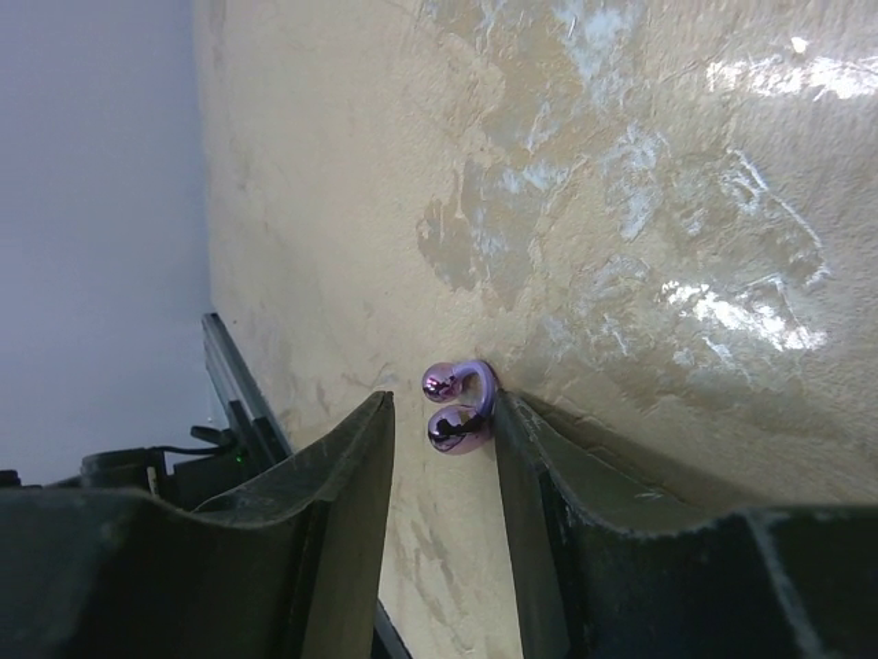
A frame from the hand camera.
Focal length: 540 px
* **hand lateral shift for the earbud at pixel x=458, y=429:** 0.4 centimetres right
